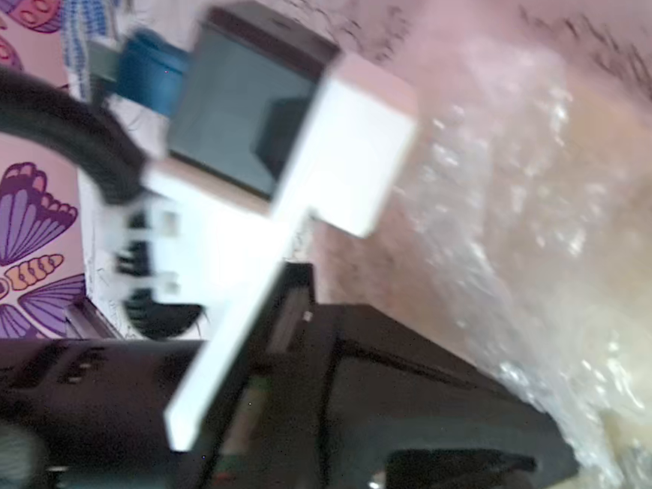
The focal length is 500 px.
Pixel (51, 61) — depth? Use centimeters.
59.1 centimeters
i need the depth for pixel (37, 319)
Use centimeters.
66.3 centimeters
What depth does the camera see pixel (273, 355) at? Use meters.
0.143 meters
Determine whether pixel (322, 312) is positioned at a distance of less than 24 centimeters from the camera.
yes
